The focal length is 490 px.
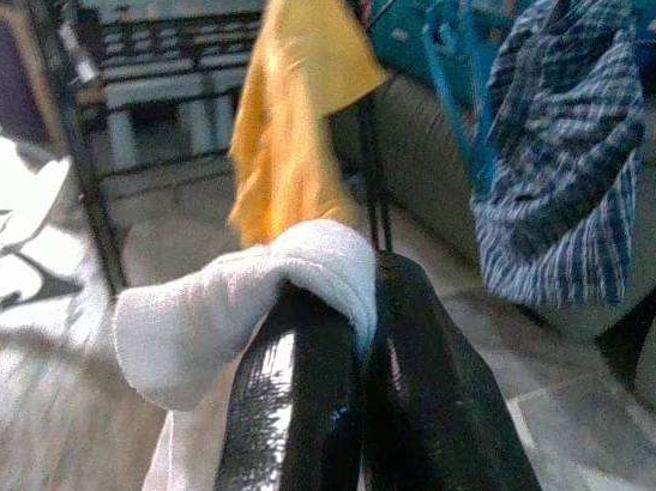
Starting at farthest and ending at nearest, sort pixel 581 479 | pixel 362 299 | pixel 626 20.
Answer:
1. pixel 581 479
2. pixel 626 20
3. pixel 362 299

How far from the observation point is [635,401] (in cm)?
99.6

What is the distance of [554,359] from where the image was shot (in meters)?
1.06

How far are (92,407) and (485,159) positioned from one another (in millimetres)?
790

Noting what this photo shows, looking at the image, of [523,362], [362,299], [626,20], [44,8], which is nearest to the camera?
[362,299]

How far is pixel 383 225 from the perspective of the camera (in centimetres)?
111.7

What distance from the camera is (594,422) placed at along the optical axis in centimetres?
95.5

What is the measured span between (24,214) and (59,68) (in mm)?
426

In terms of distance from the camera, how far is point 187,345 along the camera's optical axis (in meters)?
0.08

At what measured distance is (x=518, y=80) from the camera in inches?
23.78

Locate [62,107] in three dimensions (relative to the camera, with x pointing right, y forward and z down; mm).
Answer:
(-406, 724, -212)

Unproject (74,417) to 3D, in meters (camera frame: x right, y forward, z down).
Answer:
(-0.452, 0.854, 0.308)

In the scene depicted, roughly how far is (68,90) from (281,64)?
55.4cm

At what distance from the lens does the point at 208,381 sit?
0.08m

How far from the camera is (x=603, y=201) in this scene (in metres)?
0.51

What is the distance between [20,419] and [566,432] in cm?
99.8

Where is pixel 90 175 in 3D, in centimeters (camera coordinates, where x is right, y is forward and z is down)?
(-38.8, 77.7, -11.5)

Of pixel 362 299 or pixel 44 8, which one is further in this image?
pixel 44 8

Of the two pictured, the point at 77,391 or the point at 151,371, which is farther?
the point at 77,391

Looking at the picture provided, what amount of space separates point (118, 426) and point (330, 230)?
91.8 centimetres

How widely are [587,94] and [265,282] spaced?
554 millimetres

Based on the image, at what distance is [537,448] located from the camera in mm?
898

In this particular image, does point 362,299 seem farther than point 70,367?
No
